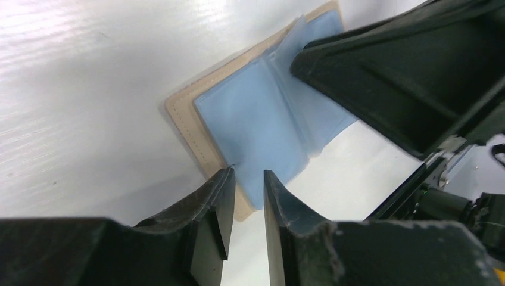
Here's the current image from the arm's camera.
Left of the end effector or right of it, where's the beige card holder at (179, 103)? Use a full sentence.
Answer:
Aligning the TCP with the beige card holder at (179, 103) requires a shift to the left.
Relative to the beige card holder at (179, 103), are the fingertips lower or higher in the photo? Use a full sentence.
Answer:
In the photo, the fingertips appear lower than the beige card holder at (179, 103).
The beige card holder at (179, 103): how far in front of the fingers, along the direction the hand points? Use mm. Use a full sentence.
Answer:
Along the gripper's pointing direction, the beige card holder at (179, 103) lies ahead of the fingertips by 28 mm.
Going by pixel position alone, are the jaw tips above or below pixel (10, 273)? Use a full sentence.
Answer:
The jaw tips appear above pixel (10, 273) in the picture.
